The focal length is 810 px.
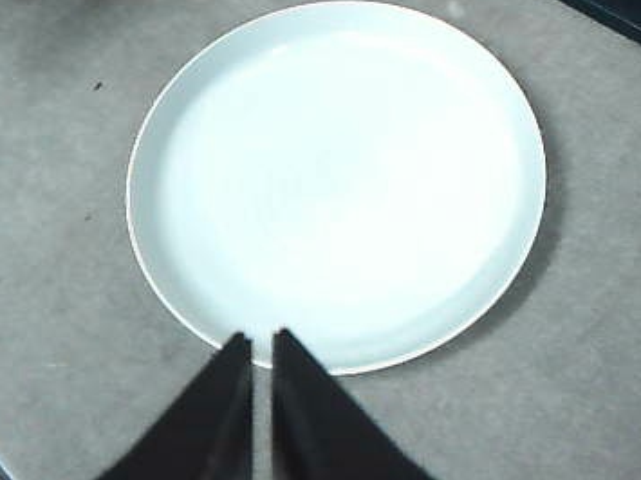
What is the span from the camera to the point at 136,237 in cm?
36.0

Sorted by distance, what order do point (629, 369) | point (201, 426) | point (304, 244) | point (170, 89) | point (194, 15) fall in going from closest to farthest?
point (201, 426)
point (629, 369)
point (304, 244)
point (170, 89)
point (194, 15)

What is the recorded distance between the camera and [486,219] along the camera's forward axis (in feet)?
1.17

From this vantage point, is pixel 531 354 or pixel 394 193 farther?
pixel 394 193

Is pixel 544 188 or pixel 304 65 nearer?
pixel 544 188

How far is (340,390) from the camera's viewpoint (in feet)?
0.34

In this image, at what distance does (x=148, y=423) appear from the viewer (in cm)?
34.5

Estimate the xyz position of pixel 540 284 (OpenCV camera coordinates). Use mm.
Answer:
(90, 18, 347)

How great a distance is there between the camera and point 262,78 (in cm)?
39.9

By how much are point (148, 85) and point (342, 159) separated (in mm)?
114

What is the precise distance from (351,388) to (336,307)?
3.4cm

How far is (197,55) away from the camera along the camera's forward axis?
39.2cm

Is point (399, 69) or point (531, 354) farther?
point (399, 69)

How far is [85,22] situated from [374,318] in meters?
0.23

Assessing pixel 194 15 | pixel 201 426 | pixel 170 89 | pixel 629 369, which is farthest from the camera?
pixel 194 15

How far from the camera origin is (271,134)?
0.39 metres

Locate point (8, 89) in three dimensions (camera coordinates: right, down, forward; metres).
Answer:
(-0.168, -0.081, 0.424)

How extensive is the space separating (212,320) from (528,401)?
0.428 ft

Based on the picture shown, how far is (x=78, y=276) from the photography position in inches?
14.77

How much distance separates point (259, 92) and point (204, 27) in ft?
0.19

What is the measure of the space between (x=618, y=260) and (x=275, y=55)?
0.602ft

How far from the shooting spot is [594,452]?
0.32 meters

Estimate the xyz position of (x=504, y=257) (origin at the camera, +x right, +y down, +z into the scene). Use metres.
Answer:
(0.075, 0.007, 0.342)
